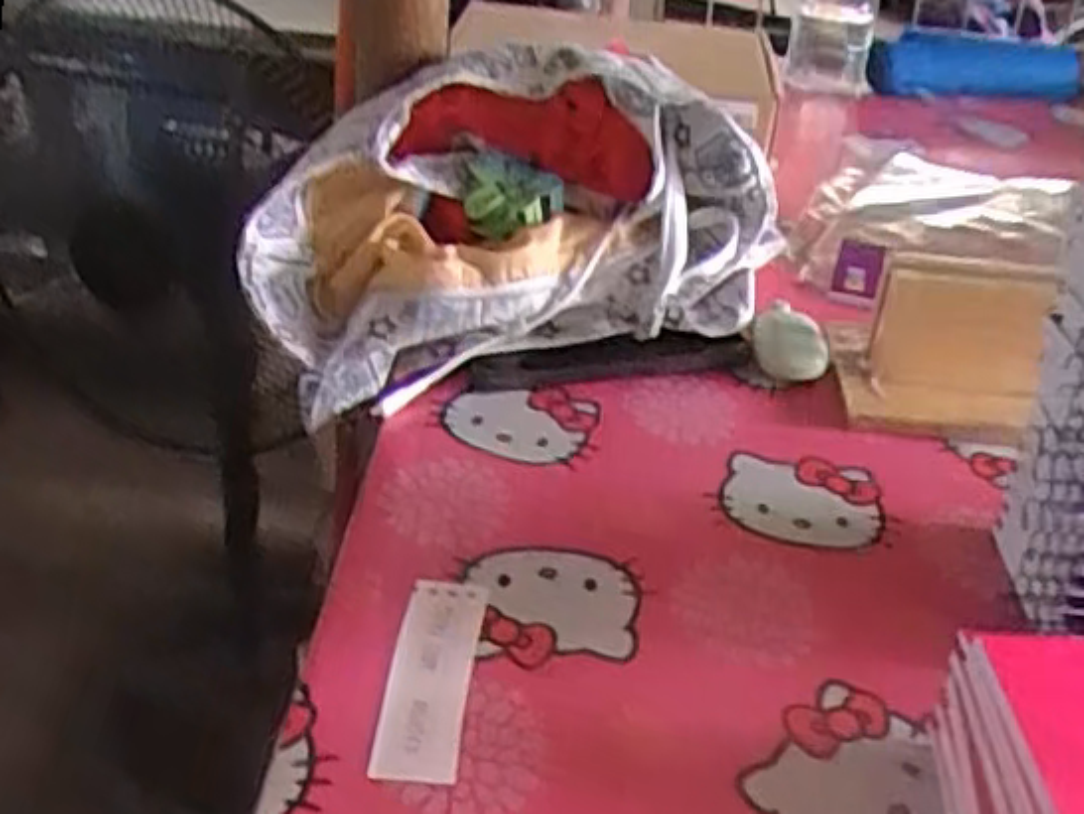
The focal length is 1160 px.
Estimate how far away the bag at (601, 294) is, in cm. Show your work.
Opposite edges: (239, 280), (765, 157)
Physical size: about 31.5 cm
Size in the image = sqrt((765 - 239)^2 + (280 - 157)^2) = 540 px
Distance from the camera = focal length * physical size / size in the image = 1160 * 31.5 / 540 = 67.7 cm
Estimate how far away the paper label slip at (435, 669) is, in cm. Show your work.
Opposite edges: (445, 582), (409, 782)
Physical size: about 8.2 cm
Size in the image = sqrt((445 - 409)^2 + (782 - 582)^2) = 203 px
Distance from the camera = focal length * physical size / size in the image = 1160 * 8.2 / 203 = 46.9 cm
